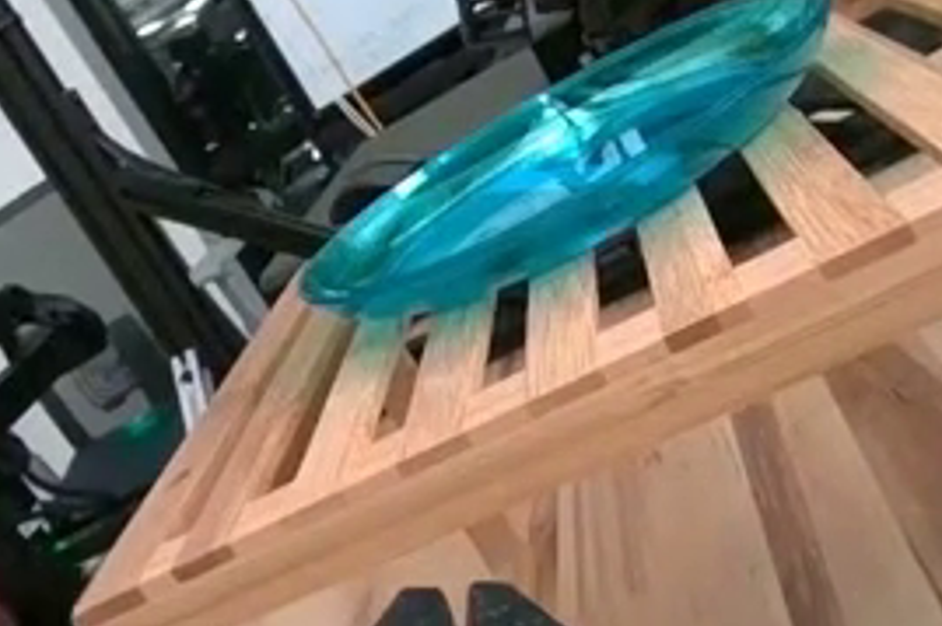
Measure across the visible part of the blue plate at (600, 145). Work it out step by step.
True size: about 13.3 cm
Opposite edges: (333, 306), (826, 19)
Apparent size = sqrt((826 - 333)^2 + (306 - 19)^2) = 570 px
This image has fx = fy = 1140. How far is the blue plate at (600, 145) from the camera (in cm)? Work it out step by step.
Depth = focal length * true size / apparent size = 1140 * 13.3 / 570 = 26.6 cm
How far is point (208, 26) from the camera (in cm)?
370.7
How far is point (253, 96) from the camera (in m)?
3.753
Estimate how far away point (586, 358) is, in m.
0.208
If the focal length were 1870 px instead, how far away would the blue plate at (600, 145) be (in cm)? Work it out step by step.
Depth = focal length * true size / apparent size = 1870 * 13.3 / 570 = 43.6 cm
